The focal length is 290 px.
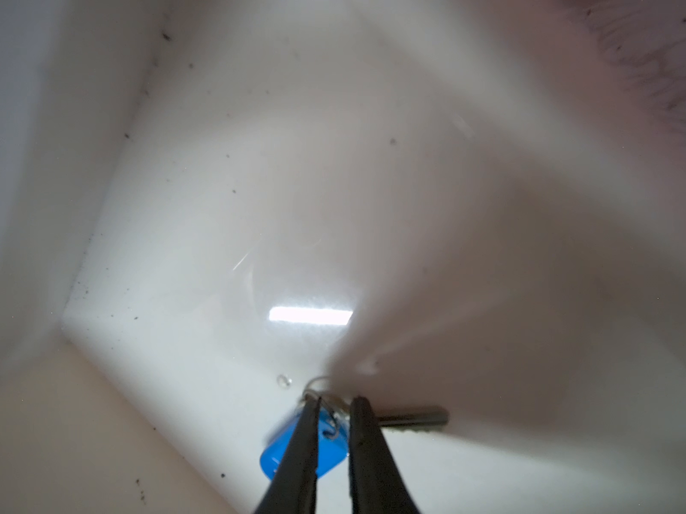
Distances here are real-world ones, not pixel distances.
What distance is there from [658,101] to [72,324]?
267mm

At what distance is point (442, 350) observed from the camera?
8.3cm

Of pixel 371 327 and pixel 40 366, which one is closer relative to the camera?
pixel 371 327

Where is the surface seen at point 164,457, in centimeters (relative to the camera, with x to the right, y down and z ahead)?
(-9.0, 9.4, 14.5)

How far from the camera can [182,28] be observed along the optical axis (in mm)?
74

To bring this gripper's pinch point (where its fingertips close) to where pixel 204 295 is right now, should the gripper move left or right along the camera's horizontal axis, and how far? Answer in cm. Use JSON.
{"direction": "left", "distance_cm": 4.9}

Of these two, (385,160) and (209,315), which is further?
(209,315)

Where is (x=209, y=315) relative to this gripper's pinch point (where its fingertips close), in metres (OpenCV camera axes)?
(-0.048, -0.029, 0.011)

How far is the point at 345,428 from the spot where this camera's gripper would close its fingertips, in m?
0.008

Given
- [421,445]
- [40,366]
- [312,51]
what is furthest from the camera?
[40,366]

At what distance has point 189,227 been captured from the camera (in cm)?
9.6

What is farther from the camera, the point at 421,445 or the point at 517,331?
the point at 421,445

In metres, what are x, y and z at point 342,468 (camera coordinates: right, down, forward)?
(0.000, 0.075, 0.112)

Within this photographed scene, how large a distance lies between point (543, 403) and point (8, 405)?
0.657 feet

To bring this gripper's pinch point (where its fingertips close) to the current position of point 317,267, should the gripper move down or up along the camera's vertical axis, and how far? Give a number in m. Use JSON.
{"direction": "up", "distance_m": 0.046}

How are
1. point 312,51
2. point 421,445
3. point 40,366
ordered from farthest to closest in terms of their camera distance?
point 40,366
point 421,445
point 312,51

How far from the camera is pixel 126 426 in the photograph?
0.142 m

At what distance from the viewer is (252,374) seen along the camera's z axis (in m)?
0.110

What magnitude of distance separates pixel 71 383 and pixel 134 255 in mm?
82

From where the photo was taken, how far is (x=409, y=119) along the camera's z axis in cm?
6.6

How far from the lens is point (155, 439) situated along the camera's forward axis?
0.147 meters

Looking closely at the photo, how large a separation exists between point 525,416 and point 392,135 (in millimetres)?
79

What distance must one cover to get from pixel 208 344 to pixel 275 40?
0.099 metres

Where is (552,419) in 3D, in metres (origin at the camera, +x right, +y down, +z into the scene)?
(0.056, 0.041, 0.080)

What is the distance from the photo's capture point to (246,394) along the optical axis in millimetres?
115

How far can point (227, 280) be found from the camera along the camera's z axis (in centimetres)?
9.9
